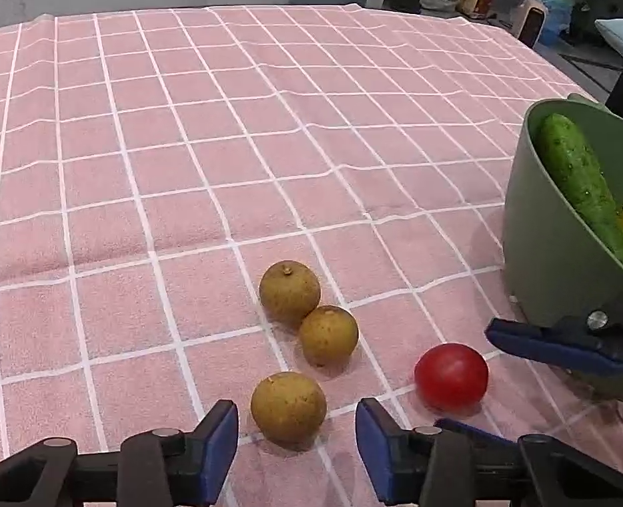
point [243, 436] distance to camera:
17.3 cm
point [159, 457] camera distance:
9.4 cm
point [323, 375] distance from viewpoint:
19.9 cm
